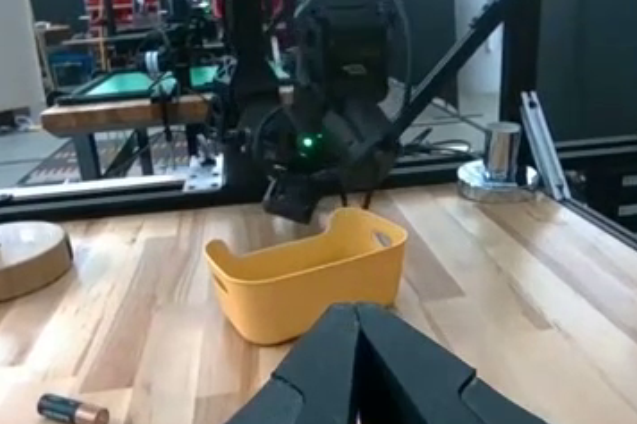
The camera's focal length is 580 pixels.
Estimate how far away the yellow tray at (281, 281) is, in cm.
43.3
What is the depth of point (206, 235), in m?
0.65
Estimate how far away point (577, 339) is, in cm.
41.8
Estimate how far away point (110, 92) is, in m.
1.80
